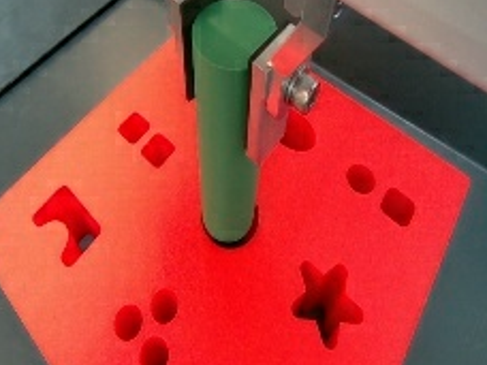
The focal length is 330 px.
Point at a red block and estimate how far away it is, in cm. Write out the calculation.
Location: (159, 334)
Opposite edges: (11, 188), (411, 340)
Apparent size = sqrt((411 - 11)^2 + (340 - 188)^2) = 428 px
Real size ≈ 24.6 cm
Depth = focal length * real size / apparent size = 330 * 24.6 / 428 = 19.0 cm
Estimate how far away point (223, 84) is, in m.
0.120
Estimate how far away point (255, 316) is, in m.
0.178
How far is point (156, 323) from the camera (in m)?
0.177
